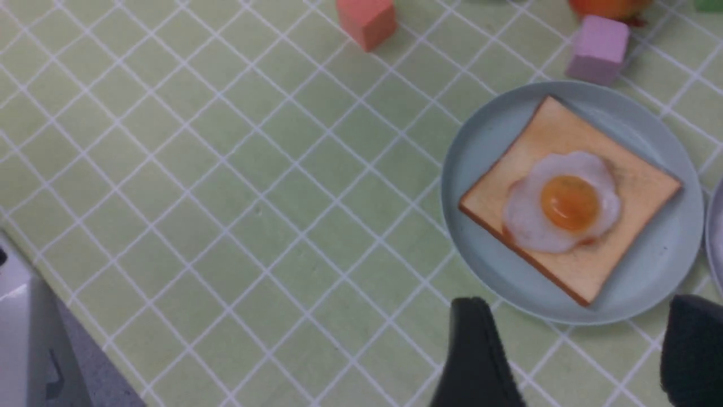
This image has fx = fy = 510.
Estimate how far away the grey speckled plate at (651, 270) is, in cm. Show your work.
Real size: about 18.3 cm
Edges: (489, 287), (657, 118)
Size in the image = sqrt((657 - 489)^2 + (287 - 118)^2) = 238 px
Depth = focal length * real size / size in the image = 510 * 18.3 / 238 = 39.2 cm
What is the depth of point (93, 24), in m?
0.497
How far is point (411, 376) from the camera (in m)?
0.370
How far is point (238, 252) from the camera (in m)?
0.411
